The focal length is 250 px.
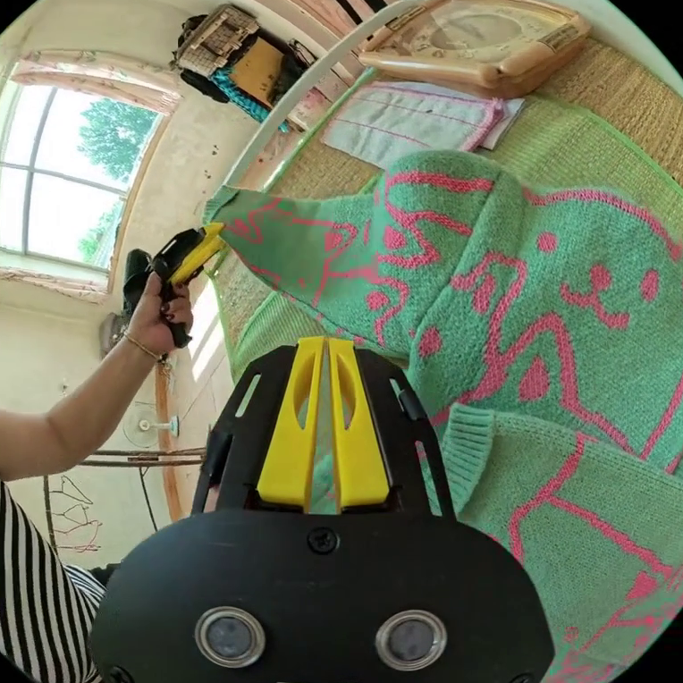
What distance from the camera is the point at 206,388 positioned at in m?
2.236

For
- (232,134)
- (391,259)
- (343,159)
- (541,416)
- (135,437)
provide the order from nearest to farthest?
(541,416) < (391,259) < (343,159) < (232,134) < (135,437)

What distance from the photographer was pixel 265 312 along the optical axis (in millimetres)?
512

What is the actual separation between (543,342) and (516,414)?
6.8 cm

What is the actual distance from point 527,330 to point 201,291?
3267 mm

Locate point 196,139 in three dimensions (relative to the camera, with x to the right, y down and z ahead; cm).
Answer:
(-152.5, -220.1, 190.6)

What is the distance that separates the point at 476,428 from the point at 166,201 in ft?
11.657

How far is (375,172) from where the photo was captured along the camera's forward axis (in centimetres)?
37.3

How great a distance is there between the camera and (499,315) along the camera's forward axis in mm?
203

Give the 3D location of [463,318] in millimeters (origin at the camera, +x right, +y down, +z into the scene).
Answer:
(115, -22, 222)

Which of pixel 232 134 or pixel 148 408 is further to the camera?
pixel 148 408

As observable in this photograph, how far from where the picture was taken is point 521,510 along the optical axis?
16.8 centimetres

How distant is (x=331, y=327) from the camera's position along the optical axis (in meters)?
0.357

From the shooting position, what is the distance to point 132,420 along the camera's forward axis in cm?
283.3

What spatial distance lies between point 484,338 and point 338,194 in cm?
37.1

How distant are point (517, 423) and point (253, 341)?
490 mm

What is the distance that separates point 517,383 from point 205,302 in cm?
300.5

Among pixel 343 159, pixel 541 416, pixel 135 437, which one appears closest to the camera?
pixel 541 416

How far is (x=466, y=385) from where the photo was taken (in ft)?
0.738

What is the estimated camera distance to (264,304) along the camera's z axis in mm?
521

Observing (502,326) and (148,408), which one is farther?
(148,408)

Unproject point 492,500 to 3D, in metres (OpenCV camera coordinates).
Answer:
(0.149, 0.151, 0.189)

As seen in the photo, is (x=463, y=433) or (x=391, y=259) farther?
(x=391, y=259)
